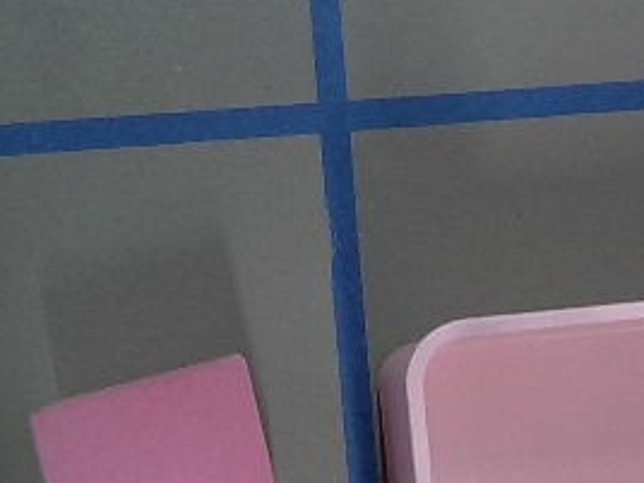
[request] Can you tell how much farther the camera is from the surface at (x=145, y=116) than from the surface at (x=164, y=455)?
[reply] around 70 mm
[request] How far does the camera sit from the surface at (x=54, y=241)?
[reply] around 352 mm
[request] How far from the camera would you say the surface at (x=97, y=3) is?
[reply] around 357 mm
